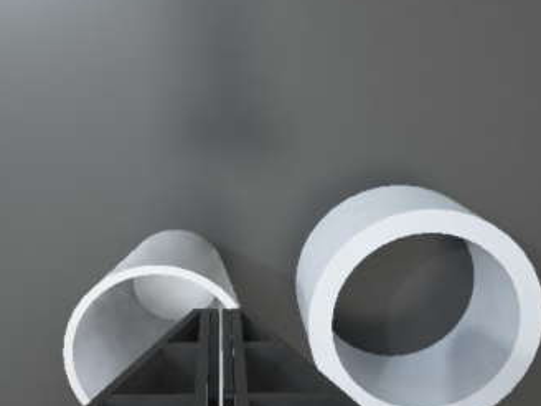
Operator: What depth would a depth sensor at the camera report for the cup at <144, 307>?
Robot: Around 299 mm
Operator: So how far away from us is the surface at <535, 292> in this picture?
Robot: Around 264 mm
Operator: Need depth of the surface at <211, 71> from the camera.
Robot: Around 282 mm
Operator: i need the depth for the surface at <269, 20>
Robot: Around 279 mm
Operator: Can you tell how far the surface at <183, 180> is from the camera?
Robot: Around 292 mm
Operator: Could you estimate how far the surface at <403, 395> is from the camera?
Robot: Around 282 mm
